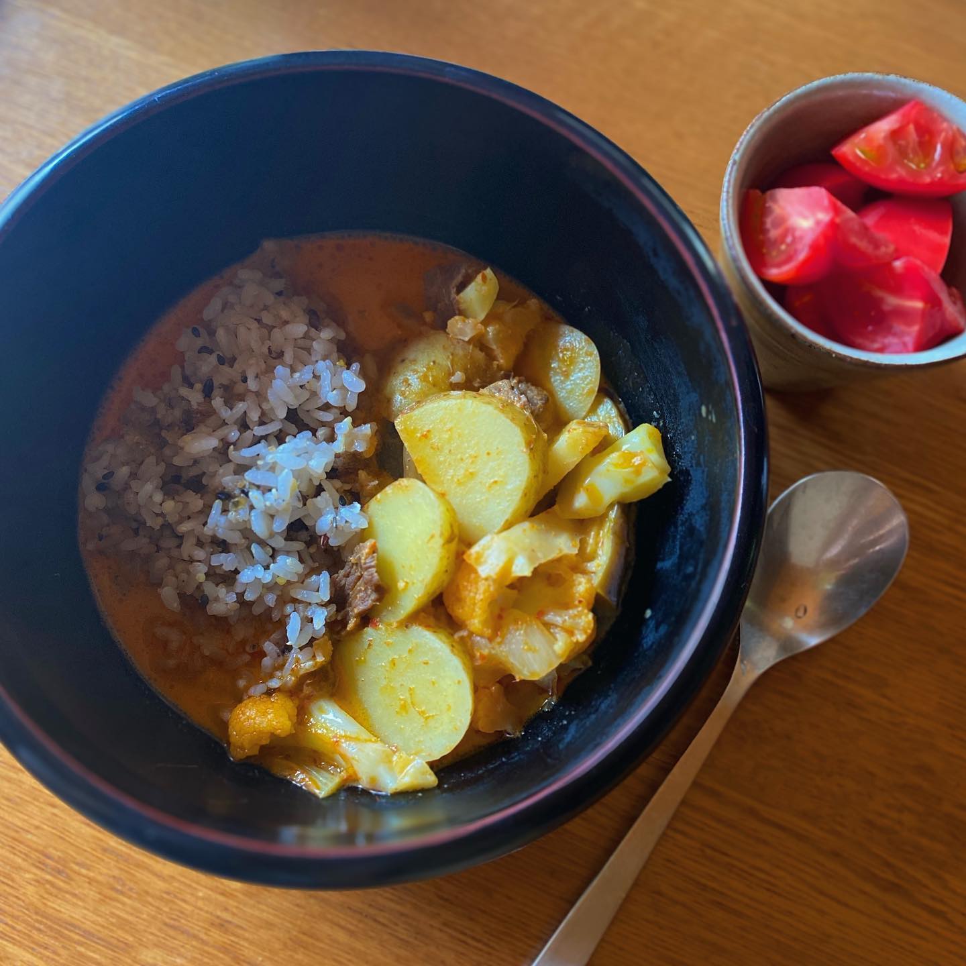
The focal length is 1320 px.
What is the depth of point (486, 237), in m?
0.398
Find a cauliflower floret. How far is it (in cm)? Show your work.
Position in the image: (527, 618)
Endpoints: (456, 618), (592, 610)
Apparent span = √((592 − 456)² + (618 − 610)²) = 136 px
Physical span ≈ 3.7 cm
Distance from the camera = focal length × physical span ÷ apparent span = 1320 × 3.7 ÷ 136 = 35.9 cm
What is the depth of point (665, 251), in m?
0.341
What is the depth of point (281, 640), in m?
0.384
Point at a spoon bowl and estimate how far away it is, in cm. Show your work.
Position in the image: (820, 564)
Endpoints: (750, 665), (878, 481)
Apparent span = √((878 − 750)² + (665 − 481)²) = 224 px
Physical span ≈ 6.8 cm
Distance from the camera = focal length × physical span ÷ apparent span = 1320 × 6.8 ÷ 224 = 40.1 cm
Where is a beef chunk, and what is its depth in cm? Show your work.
Position in the image: (357, 586)
Endpoints: (345, 631), (368, 540)
Apparent span = √((368 − 345)² + (631 − 540)²) = 94 px
Physical span ≈ 2.6 cm
Distance from the camera = focal length × physical span ÷ apparent span = 1320 × 2.6 ÷ 94 = 36.5 cm
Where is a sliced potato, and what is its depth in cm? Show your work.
Position in the image: (477, 458)
Endpoints: (423, 402), (527, 512)
Apparent span = √((527 − 423)² + (512 − 402)²) = 151 px
Physical span ≈ 4.3 cm
Distance from the camera = focal length × physical span ÷ apparent span = 1320 × 4.3 ÷ 151 = 37.6 cm
